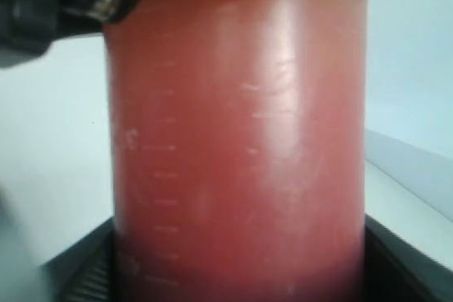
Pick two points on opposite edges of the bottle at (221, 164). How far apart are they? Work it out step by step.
Actual size ~ 5.8 cm
Edge pixels: (113, 164), (362, 164)
Size in the image = 362 - 113 = 249 px
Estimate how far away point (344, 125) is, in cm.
8.9
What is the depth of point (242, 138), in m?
0.078
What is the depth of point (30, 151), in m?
0.420
